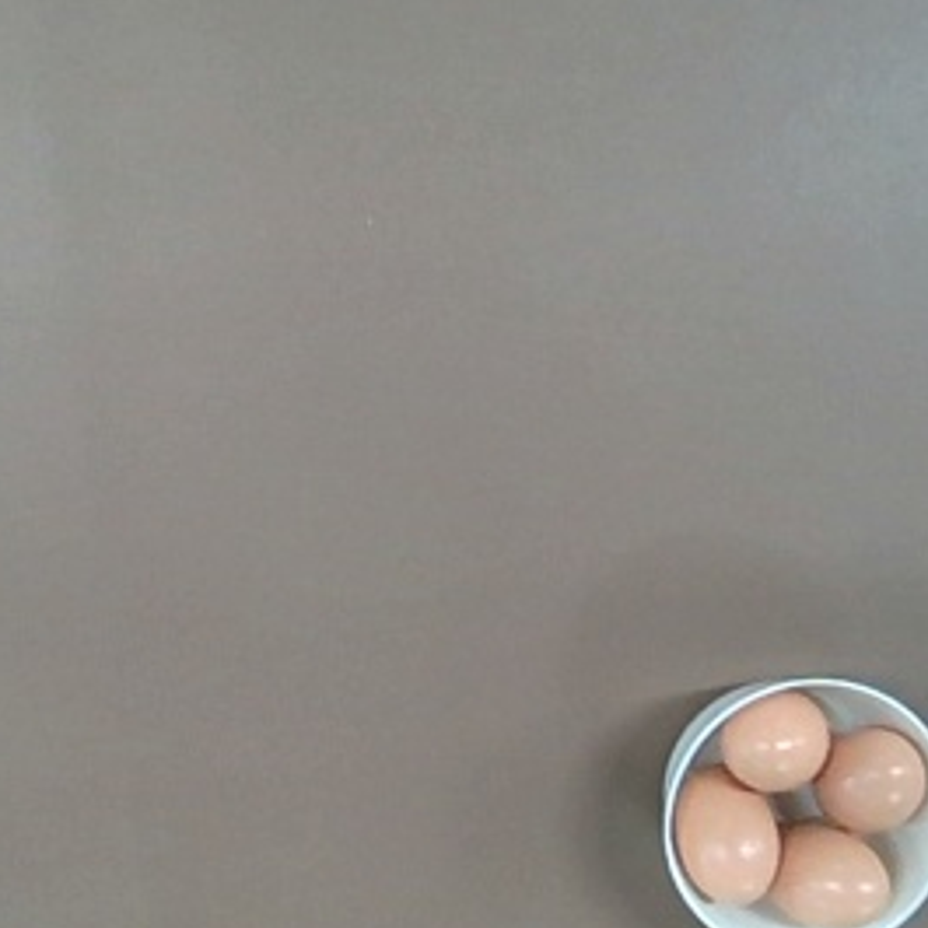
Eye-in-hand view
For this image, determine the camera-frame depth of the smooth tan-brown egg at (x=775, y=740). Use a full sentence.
Looking through the camera, the smooth tan-brown egg at (x=775, y=740) is about 21.2 inches away.
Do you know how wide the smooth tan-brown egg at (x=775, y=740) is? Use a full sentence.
The smooth tan-brown egg at (x=775, y=740) measures 1.7 inches across.
